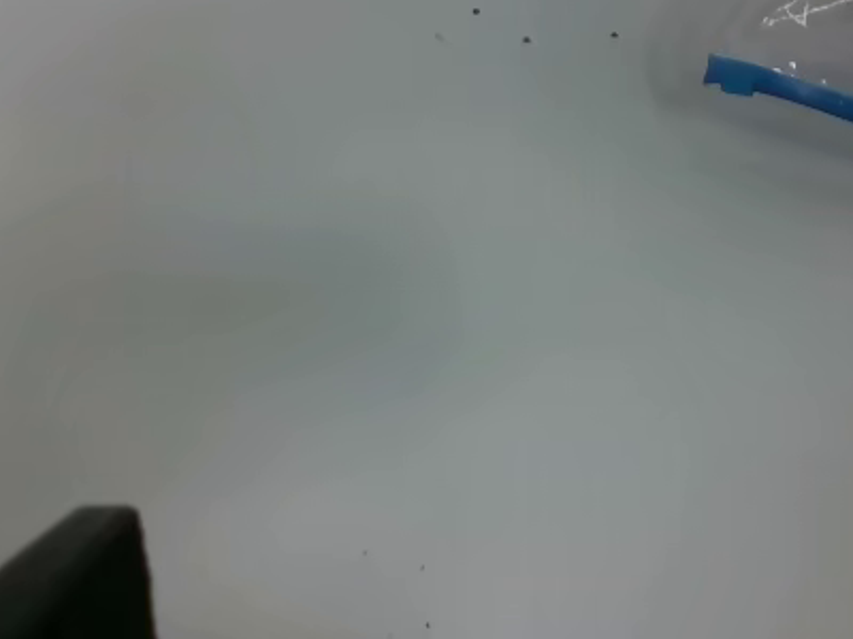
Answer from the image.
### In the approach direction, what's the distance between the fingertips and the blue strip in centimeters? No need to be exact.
41 centimeters

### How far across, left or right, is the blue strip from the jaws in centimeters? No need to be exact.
Right by 9 centimeters

